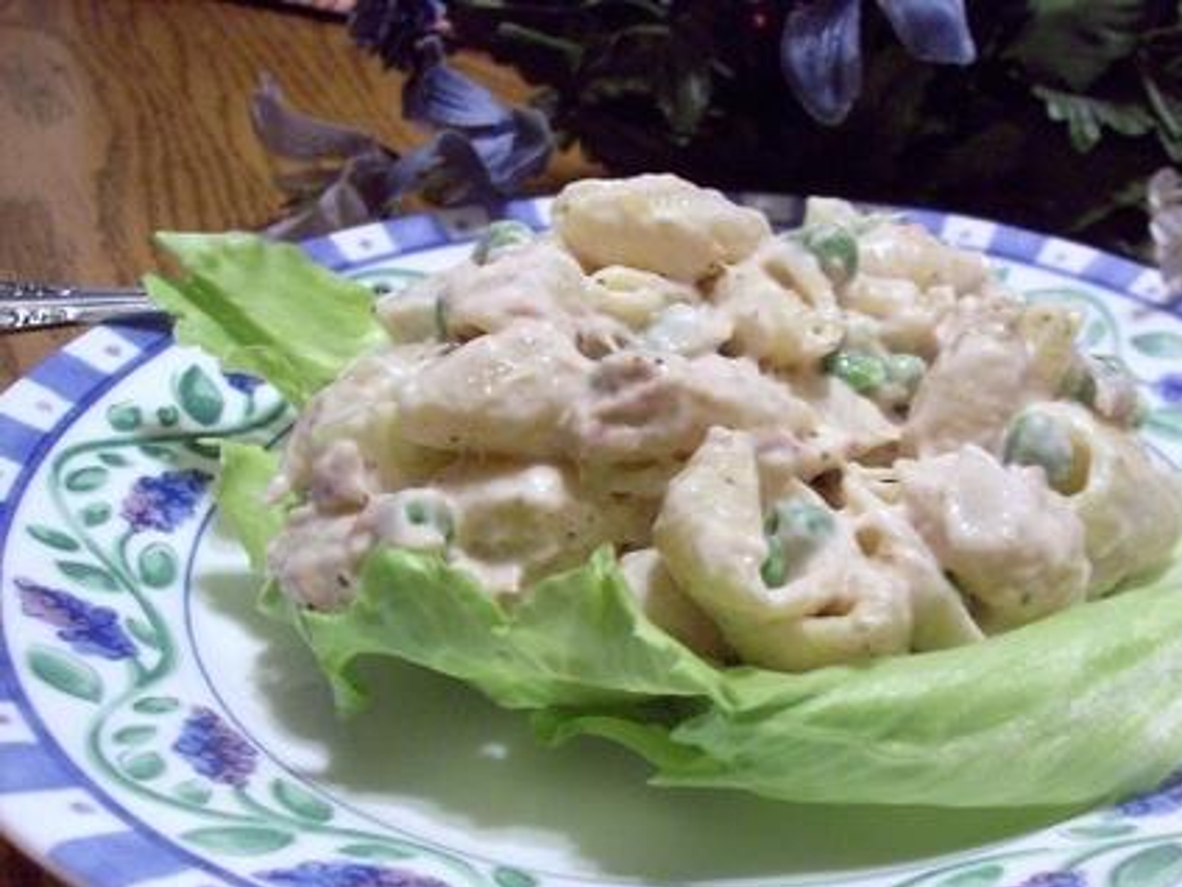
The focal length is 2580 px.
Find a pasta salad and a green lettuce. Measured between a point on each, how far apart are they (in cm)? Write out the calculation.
Pasta salad: at (737, 436), depth ≈ 42.1 cm
Green lettuce: at (820, 721), depth ≈ 39.4 cm
Difference across the image ≈ 4.6 cm
Depth difference = 42.1 − 39.4 = 2.7 cm
Distance = √(difference across the image² + depth difference²) = √(4.6² + 2.7²) = 5.3 cm
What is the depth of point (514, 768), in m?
0.41
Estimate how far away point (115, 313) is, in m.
0.52
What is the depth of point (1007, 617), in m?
0.43
